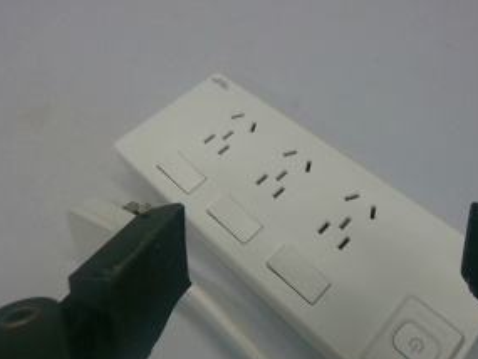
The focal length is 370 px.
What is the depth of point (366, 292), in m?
0.17
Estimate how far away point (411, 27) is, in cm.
30.2
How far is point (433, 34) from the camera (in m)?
0.30
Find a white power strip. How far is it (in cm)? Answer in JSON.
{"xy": [344, 255], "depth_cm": 17.5}
